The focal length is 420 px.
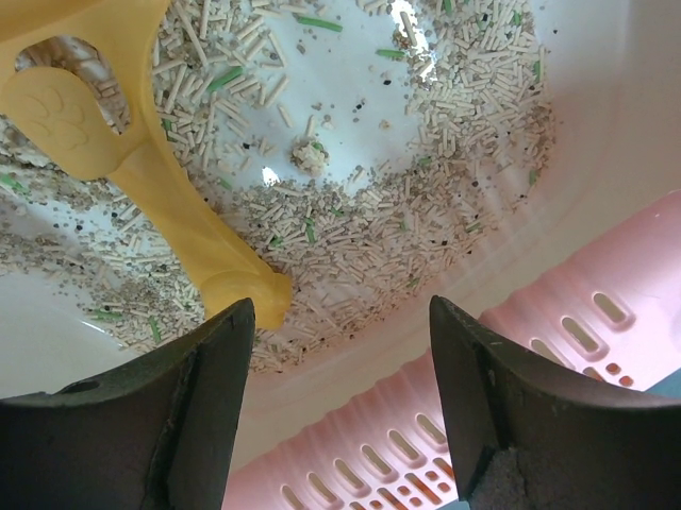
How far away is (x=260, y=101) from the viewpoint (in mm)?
151

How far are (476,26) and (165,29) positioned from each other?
10.7 cm

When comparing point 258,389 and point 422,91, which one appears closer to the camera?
point 422,91

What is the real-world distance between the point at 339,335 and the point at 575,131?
15.3 cm

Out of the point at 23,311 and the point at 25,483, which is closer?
the point at 25,483

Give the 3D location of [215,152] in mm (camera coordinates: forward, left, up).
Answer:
(158, 50, 40)

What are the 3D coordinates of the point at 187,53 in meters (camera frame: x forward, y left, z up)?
(0.136, 0.053, 0.067)

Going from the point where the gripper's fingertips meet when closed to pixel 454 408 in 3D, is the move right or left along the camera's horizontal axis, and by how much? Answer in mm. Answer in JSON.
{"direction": "right", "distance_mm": 32}

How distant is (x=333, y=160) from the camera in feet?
0.561

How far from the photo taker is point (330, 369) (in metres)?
0.242

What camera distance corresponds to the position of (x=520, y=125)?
180mm

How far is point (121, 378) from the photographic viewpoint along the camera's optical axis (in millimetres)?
80

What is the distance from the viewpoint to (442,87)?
0.162m

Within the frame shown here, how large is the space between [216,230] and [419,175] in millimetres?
89

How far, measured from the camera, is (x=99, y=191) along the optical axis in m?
0.148

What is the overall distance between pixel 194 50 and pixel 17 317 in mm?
140

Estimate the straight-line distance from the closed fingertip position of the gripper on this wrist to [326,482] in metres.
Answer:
0.064

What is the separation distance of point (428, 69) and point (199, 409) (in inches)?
5.48

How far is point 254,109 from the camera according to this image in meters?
0.153

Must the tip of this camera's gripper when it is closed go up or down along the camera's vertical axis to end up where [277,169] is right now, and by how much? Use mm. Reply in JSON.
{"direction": "up", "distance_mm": 54}

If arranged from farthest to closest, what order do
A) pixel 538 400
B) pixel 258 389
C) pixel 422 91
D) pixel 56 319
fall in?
pixel 258 389 > pixel 56 319 > pixel 422 91 > pixel 538 400

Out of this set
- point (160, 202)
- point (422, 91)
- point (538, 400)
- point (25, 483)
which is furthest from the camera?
point (422, 91)

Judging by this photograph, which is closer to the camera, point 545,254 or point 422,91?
point 422,91

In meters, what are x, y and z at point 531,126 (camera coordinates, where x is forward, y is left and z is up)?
(0.182, -0.081, 0.057)

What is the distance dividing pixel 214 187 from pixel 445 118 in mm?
98

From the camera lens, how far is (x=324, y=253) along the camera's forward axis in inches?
7.73

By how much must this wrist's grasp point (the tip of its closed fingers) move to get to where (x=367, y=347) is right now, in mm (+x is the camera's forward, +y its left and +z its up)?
(88, -14, -33)
